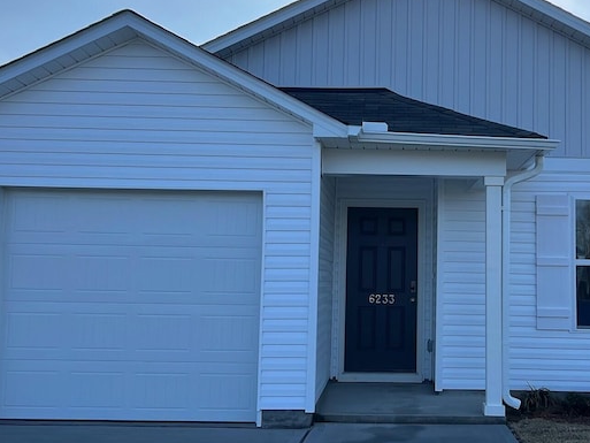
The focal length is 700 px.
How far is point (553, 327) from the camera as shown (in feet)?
26.7

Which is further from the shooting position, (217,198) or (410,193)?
(410,193)

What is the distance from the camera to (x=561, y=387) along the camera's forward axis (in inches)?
318

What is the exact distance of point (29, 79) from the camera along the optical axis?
731 centimetres

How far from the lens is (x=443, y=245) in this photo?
8.41m

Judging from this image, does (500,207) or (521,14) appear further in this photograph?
(521,14)

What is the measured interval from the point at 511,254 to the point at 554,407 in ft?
6.10

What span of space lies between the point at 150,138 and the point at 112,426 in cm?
283

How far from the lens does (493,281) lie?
7.21 meters

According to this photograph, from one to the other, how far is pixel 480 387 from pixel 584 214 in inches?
97.8

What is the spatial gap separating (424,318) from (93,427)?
4.02m

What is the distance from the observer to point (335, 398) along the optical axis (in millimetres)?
7857

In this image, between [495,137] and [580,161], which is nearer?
[495,137]

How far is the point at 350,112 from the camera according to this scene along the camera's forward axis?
296 inches

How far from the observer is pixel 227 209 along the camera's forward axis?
729cm

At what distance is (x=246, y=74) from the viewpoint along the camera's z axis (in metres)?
6.86

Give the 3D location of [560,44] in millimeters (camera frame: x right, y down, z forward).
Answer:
(3375, -2262, 8450)

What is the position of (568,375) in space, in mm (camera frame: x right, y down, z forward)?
(3311, 1877, 8109)

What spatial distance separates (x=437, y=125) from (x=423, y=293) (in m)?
2.65

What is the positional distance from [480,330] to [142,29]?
5080 millimetres

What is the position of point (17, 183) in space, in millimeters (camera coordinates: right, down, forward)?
(-2681, -381, 7364)
